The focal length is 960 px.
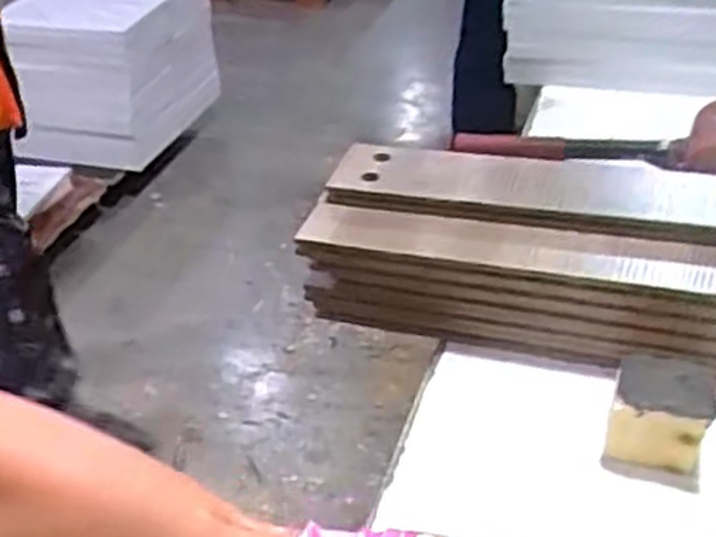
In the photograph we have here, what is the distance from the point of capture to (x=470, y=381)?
2.202ft

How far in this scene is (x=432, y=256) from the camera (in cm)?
65.7

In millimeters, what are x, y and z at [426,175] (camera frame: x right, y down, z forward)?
(51, -69, 712)

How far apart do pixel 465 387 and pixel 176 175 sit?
7.012ft

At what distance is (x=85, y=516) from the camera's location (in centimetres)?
36.8

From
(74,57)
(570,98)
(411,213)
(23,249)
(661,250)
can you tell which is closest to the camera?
(661,250)

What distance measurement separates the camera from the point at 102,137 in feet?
8.196

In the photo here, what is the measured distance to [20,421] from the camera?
0.377 metres

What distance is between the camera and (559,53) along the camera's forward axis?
1.020 metres

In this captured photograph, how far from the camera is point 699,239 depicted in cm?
64.0

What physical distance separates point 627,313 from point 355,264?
0.611 ft

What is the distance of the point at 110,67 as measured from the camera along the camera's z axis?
7.689 ft

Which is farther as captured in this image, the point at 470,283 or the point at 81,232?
the point at 81,232

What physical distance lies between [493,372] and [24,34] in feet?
6.550

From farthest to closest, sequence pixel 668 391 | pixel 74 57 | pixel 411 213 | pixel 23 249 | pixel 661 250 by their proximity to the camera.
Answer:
pixel 74 57
pixel 23 249
pixel 411 213
pixel 661 250
pixel 668 391

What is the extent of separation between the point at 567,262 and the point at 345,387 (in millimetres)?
1301

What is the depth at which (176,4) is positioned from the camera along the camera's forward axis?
2.289 metres

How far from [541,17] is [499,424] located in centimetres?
50.3

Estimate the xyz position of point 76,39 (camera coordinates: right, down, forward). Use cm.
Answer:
(-67.1, -54.6, 227.9)

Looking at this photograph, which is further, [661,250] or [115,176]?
[115,176]

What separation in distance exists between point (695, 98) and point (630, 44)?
0.085 meters

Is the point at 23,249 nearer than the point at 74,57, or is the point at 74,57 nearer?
the point at 23,249

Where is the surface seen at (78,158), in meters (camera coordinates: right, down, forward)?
(-0.745, -0.294, 2.559)
